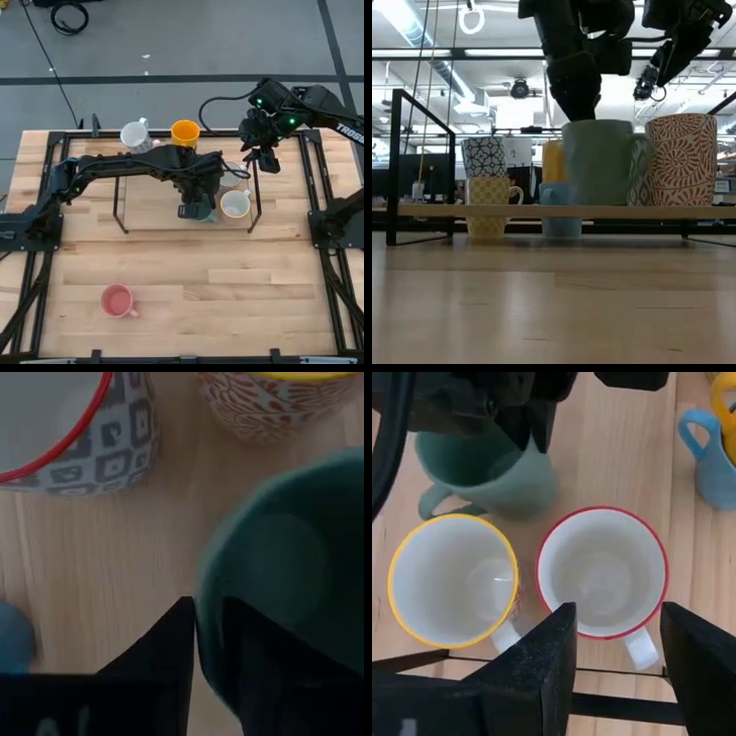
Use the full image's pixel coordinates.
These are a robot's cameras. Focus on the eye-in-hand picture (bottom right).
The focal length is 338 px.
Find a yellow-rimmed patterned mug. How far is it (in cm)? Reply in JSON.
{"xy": [454, 580], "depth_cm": 27.5}
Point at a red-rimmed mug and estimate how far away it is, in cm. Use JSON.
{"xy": [601, 580], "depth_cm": 32.0}
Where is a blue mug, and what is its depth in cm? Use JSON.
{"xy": [729, 467], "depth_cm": 28.3}
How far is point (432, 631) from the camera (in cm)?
21.8
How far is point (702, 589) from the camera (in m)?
0.356
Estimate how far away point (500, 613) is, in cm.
31.5
